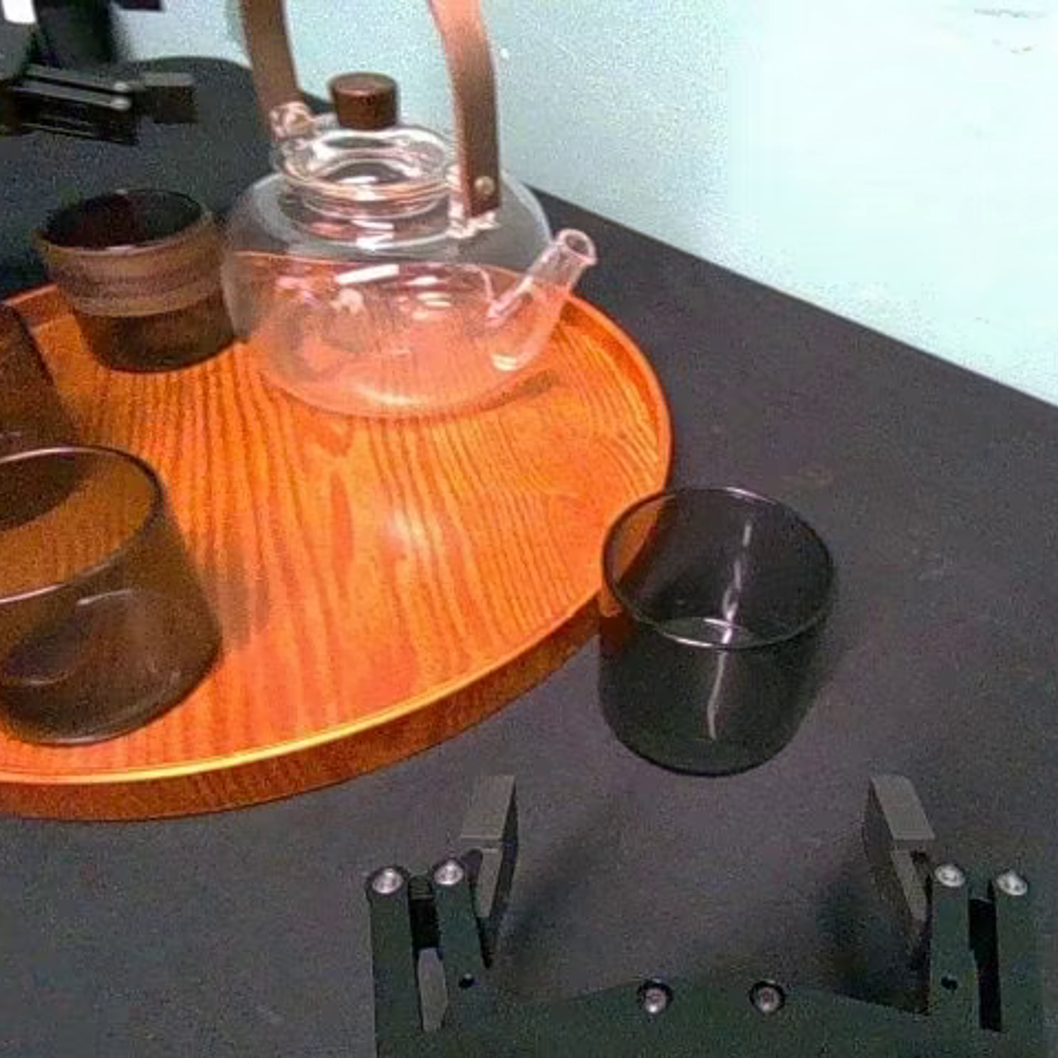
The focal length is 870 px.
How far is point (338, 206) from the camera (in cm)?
33.4
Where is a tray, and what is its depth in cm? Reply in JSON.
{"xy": [400, 567], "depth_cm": 30.9}
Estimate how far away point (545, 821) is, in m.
0.24
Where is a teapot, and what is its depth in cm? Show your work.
Position in the image: (395, 276)
Edge pixels: (234, 208), (541, 208)
Span in pixels = 541 - 234 = 307 px
Physical span: about 12.8 cm
Distance from the camera = focal length * physical span / span in pixels = 870 * 12.8 / 307 = 36.3 cm
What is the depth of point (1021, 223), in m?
0.40
